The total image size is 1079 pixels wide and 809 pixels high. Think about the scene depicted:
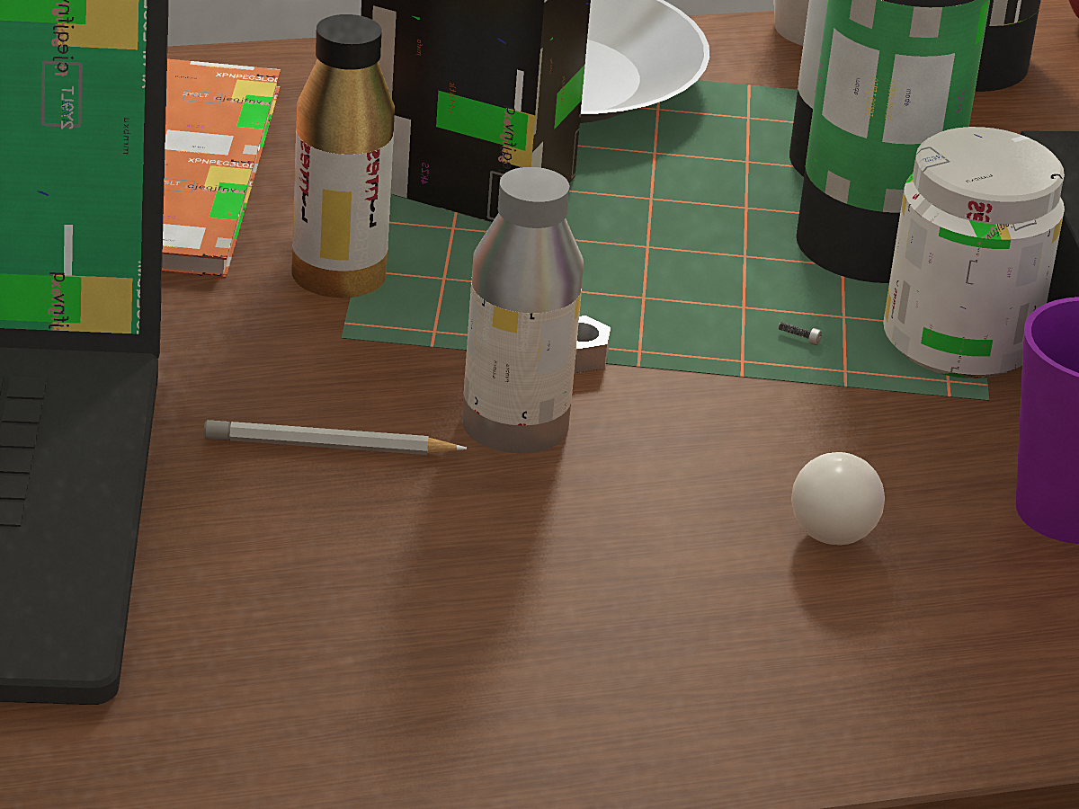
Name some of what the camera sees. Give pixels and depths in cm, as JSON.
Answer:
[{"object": "bottle", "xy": [523, 317], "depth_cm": 134.4}]

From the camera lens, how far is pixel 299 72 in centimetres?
166.8

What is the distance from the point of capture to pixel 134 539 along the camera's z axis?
129.2cm

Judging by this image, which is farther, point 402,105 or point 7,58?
point 402,105

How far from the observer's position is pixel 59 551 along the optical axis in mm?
1279

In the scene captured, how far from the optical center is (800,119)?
1.602 meters

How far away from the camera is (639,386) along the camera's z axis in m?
1.435

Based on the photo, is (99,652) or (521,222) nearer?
(99,652)

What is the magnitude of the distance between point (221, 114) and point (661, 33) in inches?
10.11

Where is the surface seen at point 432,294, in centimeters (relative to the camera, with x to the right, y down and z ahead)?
(-5.1, -5.3, 148.9)

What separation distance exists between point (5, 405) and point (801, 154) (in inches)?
18.14

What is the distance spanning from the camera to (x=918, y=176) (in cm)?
142.7

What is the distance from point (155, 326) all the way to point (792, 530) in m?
0.302

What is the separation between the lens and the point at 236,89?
162.3 centimetres

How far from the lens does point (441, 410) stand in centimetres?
140.7

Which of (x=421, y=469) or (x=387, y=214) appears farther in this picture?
(x=387, y=214)

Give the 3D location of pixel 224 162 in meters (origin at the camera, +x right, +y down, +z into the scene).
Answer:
(-0.158, -0.121, 1.558)

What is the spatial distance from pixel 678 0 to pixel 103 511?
0.964m
